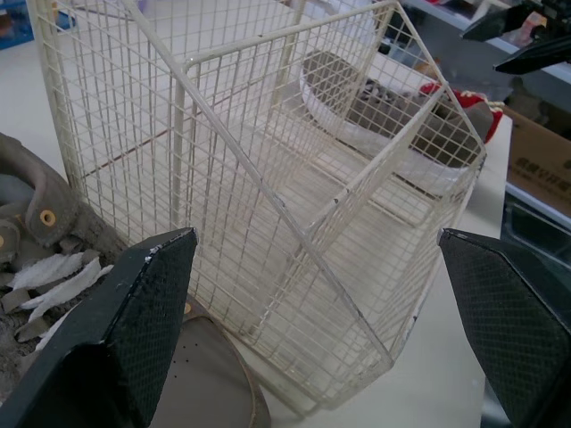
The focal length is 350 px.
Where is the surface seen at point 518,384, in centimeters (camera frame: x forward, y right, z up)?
(6.5, 4.3, -3.2)

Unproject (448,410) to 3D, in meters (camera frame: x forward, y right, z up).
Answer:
(0.252, 0.118, -0.142)

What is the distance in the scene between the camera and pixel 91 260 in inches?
7.95

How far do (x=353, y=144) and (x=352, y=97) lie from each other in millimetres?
60

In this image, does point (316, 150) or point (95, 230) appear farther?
point (316, 150)

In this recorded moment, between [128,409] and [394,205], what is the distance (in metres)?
0.38

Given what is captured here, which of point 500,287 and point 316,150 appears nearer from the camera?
point 500,287

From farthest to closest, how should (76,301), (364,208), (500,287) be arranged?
(364,208), (76,301), (500,287)

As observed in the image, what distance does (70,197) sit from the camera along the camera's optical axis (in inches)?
8.08

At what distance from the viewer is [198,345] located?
0.21m

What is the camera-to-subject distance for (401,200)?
413 millimetres

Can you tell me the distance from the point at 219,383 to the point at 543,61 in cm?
38.0

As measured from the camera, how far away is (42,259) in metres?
0.19

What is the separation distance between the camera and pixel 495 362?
7.3 cm

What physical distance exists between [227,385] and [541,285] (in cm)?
17.5

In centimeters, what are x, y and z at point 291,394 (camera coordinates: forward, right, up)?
(23.1, 0.3, -11.9)

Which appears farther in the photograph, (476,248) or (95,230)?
(95,230)

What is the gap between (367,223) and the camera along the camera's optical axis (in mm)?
373

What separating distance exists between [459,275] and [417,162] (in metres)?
0.36

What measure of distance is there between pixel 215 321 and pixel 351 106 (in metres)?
0.31

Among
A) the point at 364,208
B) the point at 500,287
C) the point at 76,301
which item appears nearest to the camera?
the point at 500,287

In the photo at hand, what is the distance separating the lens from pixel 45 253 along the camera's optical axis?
19.2 centimetres

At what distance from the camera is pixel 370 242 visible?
1.167ft
